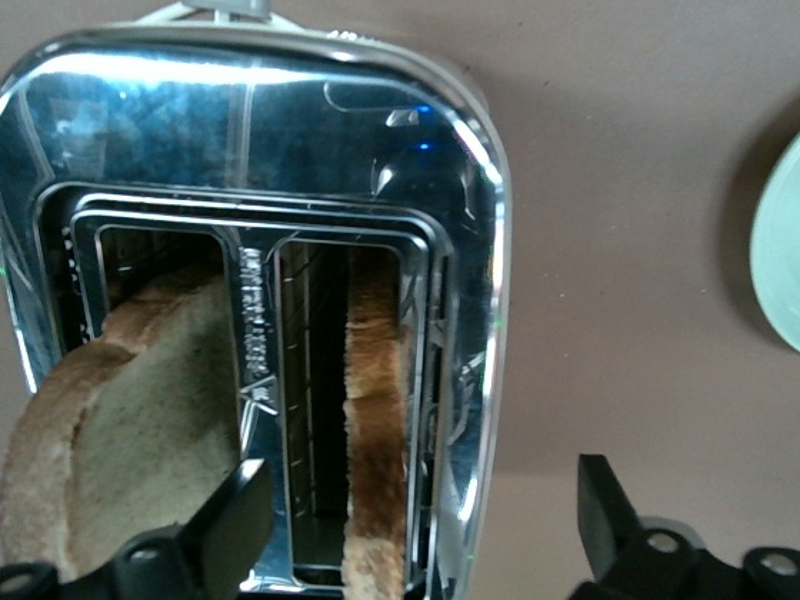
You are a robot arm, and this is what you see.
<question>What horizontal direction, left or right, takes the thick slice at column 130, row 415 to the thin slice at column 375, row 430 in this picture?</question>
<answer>Right.</answer>
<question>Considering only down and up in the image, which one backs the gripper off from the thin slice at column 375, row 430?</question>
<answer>Down.</answer>
